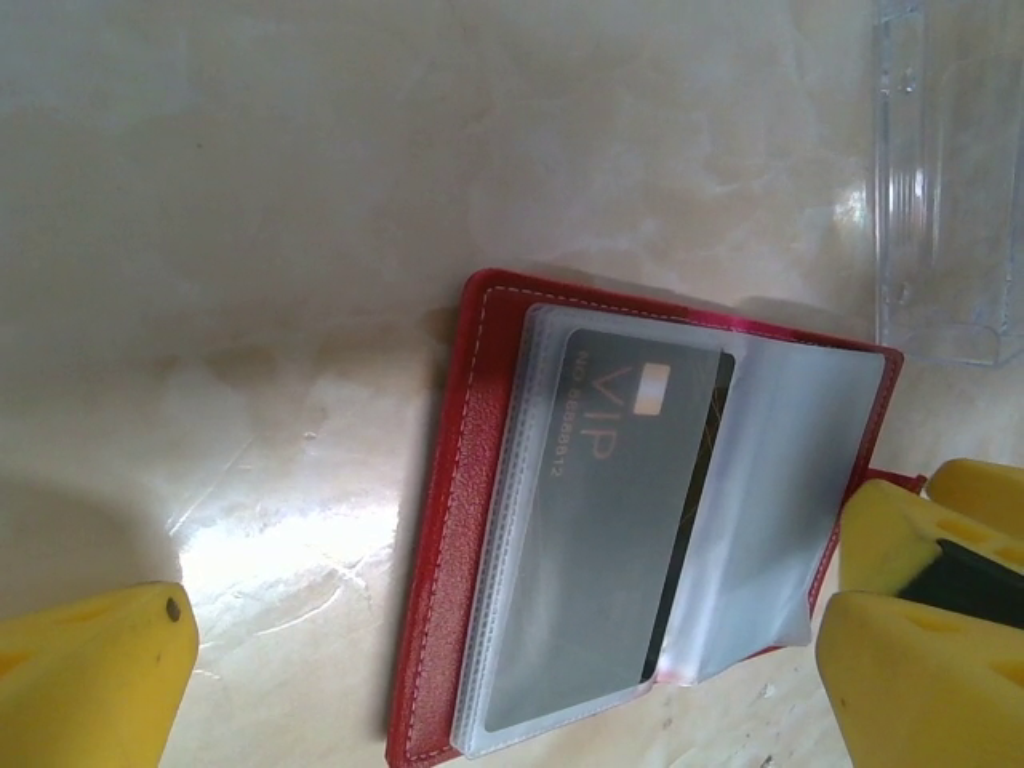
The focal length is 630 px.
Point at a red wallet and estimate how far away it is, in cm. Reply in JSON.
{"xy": [500, 300], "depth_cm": 11.3}
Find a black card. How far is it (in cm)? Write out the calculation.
Position in the image: (637, 400)
Edges: (560, 709), (652, 341)
Size in pixels = sqrt((652 - 560)**2 + (709 - 341)**2) = 379 px
Actual size ~ 8.7 cm
Depth = focal length * actual size / size in pixels = 630 * 8.7 / 379 = 14.5 cm
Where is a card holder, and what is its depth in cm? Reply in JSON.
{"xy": [514, 652], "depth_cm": 13.1}
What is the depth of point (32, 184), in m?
0.079
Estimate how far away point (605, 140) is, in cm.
12.4
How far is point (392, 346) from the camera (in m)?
0.111
